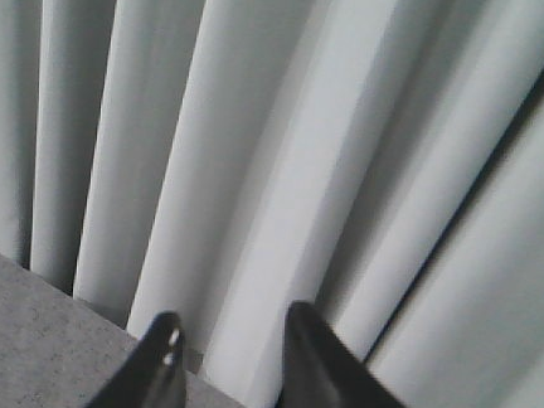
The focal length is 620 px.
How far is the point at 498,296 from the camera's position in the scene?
19.95 inches

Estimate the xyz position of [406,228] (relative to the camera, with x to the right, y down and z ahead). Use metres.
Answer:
(0.106, 0.019, 0.502)

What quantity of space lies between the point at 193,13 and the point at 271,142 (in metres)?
0.14

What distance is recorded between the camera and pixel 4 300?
68.1 cm

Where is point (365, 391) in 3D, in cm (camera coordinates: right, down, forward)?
(1.2, 2.4, 8.2)

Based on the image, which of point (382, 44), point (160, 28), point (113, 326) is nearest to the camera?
point (382, 44)

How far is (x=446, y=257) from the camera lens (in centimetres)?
50.3

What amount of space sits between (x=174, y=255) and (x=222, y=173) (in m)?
0.10

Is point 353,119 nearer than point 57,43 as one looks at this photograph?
Yes

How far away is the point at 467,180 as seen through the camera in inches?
18.67

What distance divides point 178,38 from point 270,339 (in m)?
0.30

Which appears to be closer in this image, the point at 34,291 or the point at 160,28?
the point at 160,28

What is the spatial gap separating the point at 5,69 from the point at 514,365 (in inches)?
22.22

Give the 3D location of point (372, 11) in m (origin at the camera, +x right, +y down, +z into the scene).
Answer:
(0.071, -0.136, 0.443)

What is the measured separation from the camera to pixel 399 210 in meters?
0.50

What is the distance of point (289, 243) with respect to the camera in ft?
1.82

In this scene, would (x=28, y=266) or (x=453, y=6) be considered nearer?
(x=453, y=6)

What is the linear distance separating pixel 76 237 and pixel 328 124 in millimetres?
379

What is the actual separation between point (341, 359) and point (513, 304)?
463mm

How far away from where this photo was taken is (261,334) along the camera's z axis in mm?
609

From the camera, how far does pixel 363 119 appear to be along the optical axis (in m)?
0.48

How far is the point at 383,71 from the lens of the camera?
0.46 metres

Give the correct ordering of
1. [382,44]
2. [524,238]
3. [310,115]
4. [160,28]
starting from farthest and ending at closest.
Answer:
[160,28] > [310,115] > [524,238] > [382,44]
